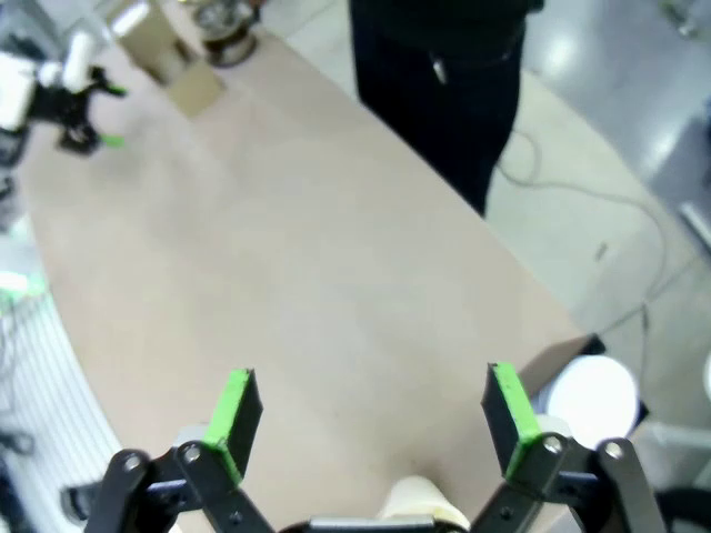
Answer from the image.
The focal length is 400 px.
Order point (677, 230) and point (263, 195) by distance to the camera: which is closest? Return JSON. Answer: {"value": "point (263, 195)"}
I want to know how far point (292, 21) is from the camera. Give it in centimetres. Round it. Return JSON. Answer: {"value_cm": 176}
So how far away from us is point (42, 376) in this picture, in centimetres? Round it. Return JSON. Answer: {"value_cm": 68}
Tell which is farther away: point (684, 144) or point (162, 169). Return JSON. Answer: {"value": "point (684, 144)"}
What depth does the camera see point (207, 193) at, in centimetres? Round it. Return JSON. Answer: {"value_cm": 58}
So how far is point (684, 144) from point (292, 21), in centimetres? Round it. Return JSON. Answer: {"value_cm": 205}
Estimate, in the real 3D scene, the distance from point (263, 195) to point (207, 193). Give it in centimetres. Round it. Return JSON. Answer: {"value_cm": 9}
